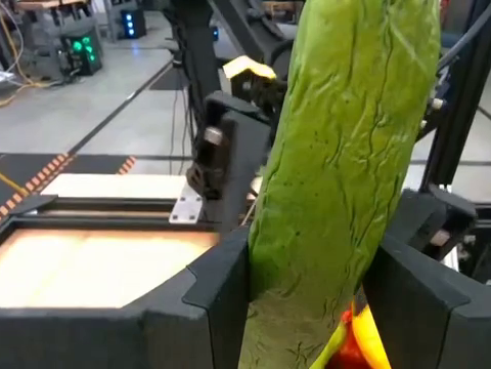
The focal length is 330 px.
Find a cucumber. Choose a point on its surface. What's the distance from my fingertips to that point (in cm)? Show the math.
Where the fingertips would meet: at (304, 245), depth ~ 11.0 cm
Cucumber: at (365, 52), depth ~ 6.7 cm
Forward = object depth - fingertip depth = 6.7 - 11.0 = -4.3 cm
Right of the fingertips ~ 0.9 cm
Down from the fingertips ~ -4.6 cm
Straight-line distance = sqrt(forward**2 + right**2 + down**2) = sqrt((-4.3)**2 + 0.9**2 + (-4.6)**2) = 6.4 cm
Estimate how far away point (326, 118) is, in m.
0.07
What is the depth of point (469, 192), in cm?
212.8
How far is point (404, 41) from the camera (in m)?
0.07
